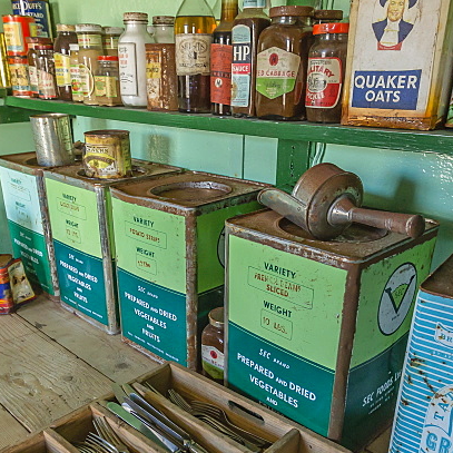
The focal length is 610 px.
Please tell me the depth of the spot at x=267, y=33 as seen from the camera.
The depth is 811 mm.
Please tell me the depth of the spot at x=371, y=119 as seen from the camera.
The depth is 750 mm.
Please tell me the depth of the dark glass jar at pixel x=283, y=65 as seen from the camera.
The depth is 814 mm.
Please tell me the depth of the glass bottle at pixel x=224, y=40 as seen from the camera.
The depth is 882 mm.
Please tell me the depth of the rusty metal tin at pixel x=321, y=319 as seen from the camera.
The depth is 772 mm.
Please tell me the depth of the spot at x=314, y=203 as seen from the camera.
The depth is 774 mm.
